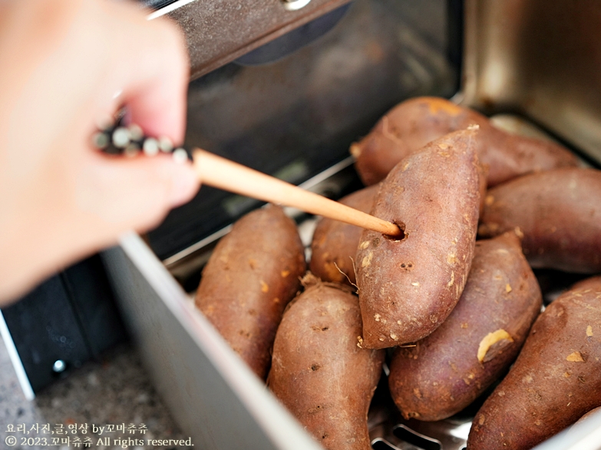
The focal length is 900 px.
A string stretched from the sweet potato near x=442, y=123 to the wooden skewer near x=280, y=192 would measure 26.8 cm.
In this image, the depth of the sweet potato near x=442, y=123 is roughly 60.9 cm.
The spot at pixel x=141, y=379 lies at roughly 60.8 cm from the camera.
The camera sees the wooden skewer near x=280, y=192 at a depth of 36.4 cm.
